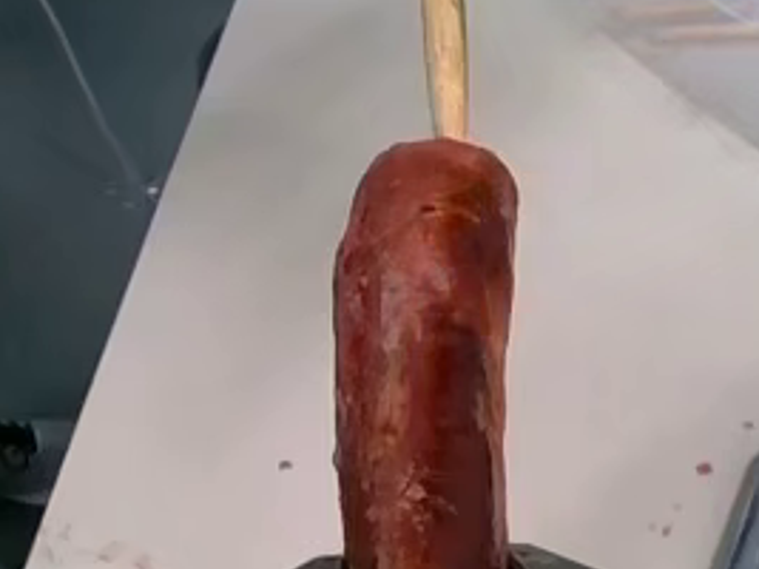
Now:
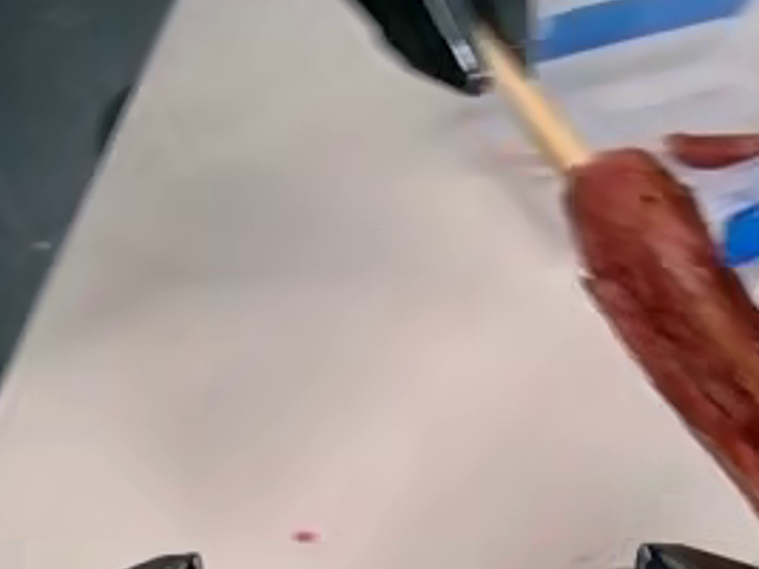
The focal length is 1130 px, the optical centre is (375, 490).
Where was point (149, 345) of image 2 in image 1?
[276, 234]
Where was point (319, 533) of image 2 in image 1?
hidden
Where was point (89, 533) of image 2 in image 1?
[230, 422]
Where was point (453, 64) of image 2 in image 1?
moved
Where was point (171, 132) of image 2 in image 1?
[283, 21]
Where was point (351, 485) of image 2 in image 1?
hidden
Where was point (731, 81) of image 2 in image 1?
out of view
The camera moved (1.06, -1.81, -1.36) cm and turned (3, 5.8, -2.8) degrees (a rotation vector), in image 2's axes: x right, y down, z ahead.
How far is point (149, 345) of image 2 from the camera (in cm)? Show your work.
Same point in image 1: (276, 234)
Lens distortion: small
Corrected for the turn = (276, 234) rotated by (-3, -5.8, 2.8) degrees = (172, 285)
Disparity in y = 285 - 345 = -60 px
Pixels from centre = 285 - 490 = -205 px
Depth = (focal length * move down - pixels from centre * move ahead) / disparity = (1130 * (-1.81) - (-205) * (-1.36)) / (-60) = (-2045.3 - 278.8) / (-60) = -2324.1 / (-60) = 38.7 cm
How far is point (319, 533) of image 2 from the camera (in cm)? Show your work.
Same point in image 1: hidden, so can't triangulate
Estimated depth: about 33.9 cm
